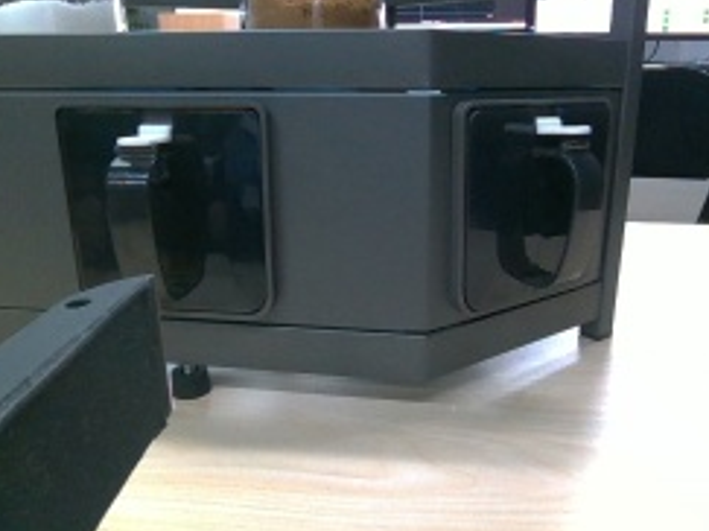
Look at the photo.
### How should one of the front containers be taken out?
Grip it by its curved handle and pull it gently straight out, keeping it level.

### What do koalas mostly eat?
Eucalyptus leaves

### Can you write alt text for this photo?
A dark unit with glossy black handled panels stands on a pale wooden surface, with screens in the background.

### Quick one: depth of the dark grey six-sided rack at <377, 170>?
176 millimeters.

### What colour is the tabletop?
It is a light, pale wood colour.

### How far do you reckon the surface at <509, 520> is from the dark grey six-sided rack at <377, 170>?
95 millimeters

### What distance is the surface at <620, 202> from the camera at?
Around 219 millimeters.

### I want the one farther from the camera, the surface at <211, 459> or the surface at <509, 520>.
Looks like the surface at <211, 459>.

